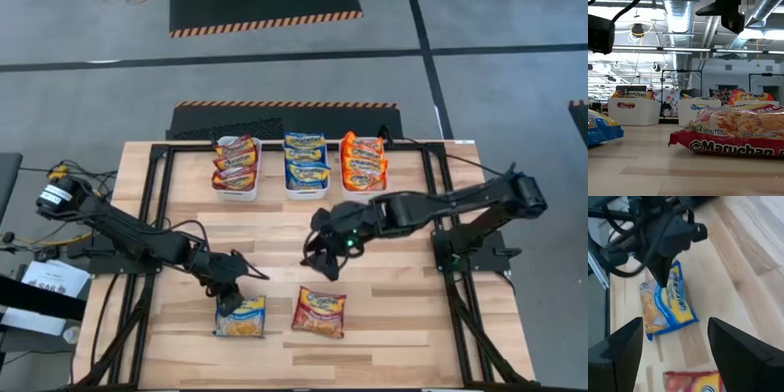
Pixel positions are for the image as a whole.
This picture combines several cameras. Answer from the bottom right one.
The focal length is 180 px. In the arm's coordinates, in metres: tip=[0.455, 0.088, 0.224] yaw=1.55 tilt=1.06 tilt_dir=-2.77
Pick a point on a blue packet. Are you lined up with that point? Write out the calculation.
Blue packet: at (666, 307)
Where the gripper would land if lowered vertically: (748, 374)
Offset right in the image ≈ -0.118 m
Offset up in the image ≈ 0.132 m
Image right, in the arm's axes = (cos(yaw), sin(yaw)) = (cos(1.55), sin(1.55)) = (0.021, 1.000)
Image up, in the arm's axes = (-sin(yaw), cos(yaw)) = (-1.000, 0.021)
Move = offset right · image right + offset up · image up = -0.118 · (0.021, 1.000) + 0.132 · (-1.000, 0.021) = (-0.134, -0.115) m
New position = tip + move = (0.455, 0.088) + (-0.134, -0.115) = (0.321, -0.027) m
Distance to move = √((-0.134)² + (-0.115)²) = 0.177 m
Lined up (within 0.02 m)? 0.177 ≥ 0.02, so no
